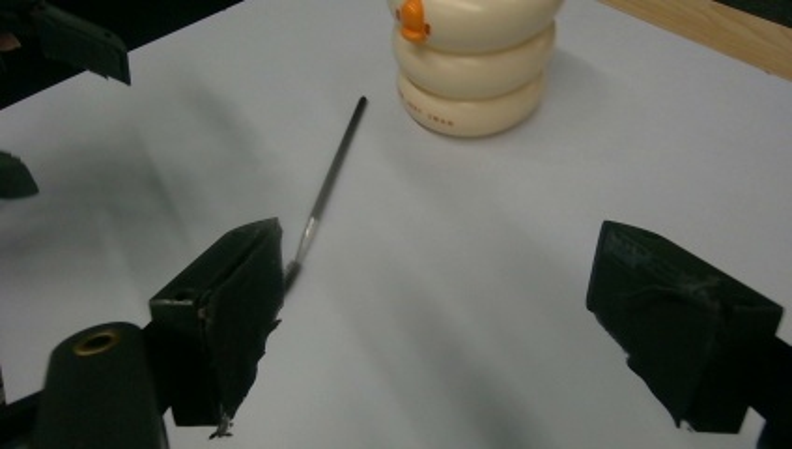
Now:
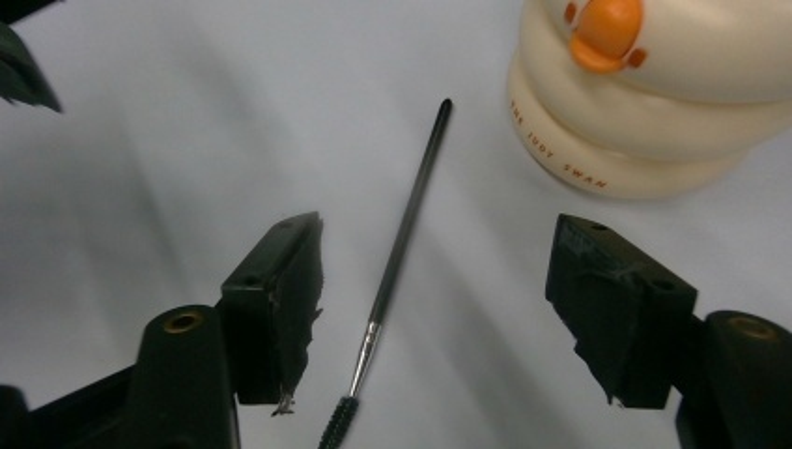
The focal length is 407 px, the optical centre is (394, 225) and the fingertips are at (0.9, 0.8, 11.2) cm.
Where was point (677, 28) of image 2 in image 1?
[437, 11]
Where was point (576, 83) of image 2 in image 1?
[415, 56]
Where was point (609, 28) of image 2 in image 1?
[412, 17]
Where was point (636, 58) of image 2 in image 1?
[426, 29]
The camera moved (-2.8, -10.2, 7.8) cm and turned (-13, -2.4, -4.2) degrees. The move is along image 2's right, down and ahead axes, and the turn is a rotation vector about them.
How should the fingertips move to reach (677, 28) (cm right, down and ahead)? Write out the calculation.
Match in image 1: (437, 11)
Lens distortion: small
Without the rotation = (437, 11) rotated by (13, 2.4, 4.2) degrees = (485, -122)
Shift in x = 485 - 677 = -192 px
Pixels from centre = 485 - 394 = 91 px
Depth = (focal length * move right - pixels from centre * move ahead) / shift = (407 * (-2.8) - 91 * 7.8) / (-192) = (-1139.6 - 709.8) / (-192) = -1849.4 / (-192) = 9.6 cm
Right of the camera = (x - centre x) * depth / focal length = (677 - 394) * 9.6 / 407 = 6.7 cm
Down from the camera = (y - centre y) * depth / focal length = (28 - 225) * 9.6 / 407 = -4.6 cm
From the fingertips = (right, down, depth) - fingertips = (6.7, -4.6, 9.6) - (0.9, 0.8, 11.2) = (5.8, -5.4, -1.6) cm
Between the fingers? no
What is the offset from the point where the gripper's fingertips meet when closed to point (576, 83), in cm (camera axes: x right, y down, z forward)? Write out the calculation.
Match in image 1: (415, 56)
Lens distortion: small
Without the rotation = (415, 56) rotated by (13, 2.4, 4.2) degrees = (454, -64)
Shift in y = -64 - 83 = -147 px
Pixels from centre = -64 - 225 = -289 px
Depth = (focal length * move down - pixels from centre * move ahead) / shift = (407 * (-10.2) - (-289) * 7.8) / (-147) = (-4151.4 - (-2254.2)) / (-147) = -1897.2 / (-147) = 12.9 cm
Right of the camera = (x - centre x) * depth / focal length = (576 - 394) * 12.9 / 407 = 5.8 cm
Down from the camera = (y - centre y) * depth / focal length = (83 - 225) * 12.9 / 407 = -4.5 cm
From the fingertips = (right, down, depth) - fingertips = (5.8, -4.5, 12.9) - (0.9, 0.8, 11.2) = (4.9, -5.3, 1.7) cm
Between the fingers? no
